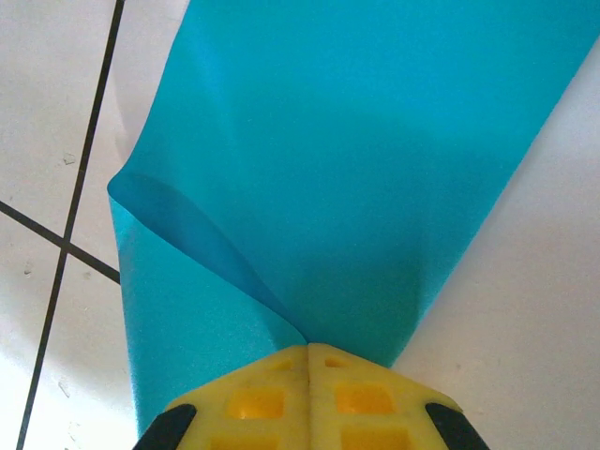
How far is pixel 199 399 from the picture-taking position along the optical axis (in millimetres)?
66

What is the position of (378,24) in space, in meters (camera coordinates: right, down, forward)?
(0.018, -0.047, 0.084)

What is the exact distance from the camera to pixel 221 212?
0.336ft

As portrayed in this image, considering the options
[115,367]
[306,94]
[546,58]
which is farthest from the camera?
[115,367]

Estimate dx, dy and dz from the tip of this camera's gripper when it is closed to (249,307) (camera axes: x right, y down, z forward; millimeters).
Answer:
(-15, -13, 6)

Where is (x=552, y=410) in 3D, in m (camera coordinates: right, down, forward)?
(0.051, 0.036, 0.074)

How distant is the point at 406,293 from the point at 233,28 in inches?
3.26

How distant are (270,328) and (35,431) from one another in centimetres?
12.0

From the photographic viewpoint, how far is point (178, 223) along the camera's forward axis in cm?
10.9

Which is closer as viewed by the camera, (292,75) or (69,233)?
(292,75)

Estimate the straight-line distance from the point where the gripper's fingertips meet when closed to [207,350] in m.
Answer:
0.032

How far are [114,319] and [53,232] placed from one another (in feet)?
0.140

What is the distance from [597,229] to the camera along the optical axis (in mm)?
70

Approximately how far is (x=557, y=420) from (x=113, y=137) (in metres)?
0.141

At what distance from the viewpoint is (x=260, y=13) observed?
0.097 meters

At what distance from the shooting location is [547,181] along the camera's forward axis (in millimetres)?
73

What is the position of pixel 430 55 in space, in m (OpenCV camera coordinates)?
(0.028, -0.038, 0.080)

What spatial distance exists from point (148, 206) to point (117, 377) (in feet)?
0.197

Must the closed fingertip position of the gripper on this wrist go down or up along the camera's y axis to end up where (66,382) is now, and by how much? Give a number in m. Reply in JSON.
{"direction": "down", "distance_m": 0.023}

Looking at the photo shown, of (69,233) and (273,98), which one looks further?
(69,233)

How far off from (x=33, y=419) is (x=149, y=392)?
0.220ft

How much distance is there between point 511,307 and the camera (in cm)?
7.6

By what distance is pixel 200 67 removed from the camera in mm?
105

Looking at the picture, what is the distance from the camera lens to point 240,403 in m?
0.071

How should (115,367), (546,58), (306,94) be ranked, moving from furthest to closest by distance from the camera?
(115,367) → (306,94) → (546,58)

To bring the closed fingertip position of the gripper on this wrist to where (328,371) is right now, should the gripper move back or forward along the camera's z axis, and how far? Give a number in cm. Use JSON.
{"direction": "back", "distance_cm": 1.8}

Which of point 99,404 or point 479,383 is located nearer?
point 479,383
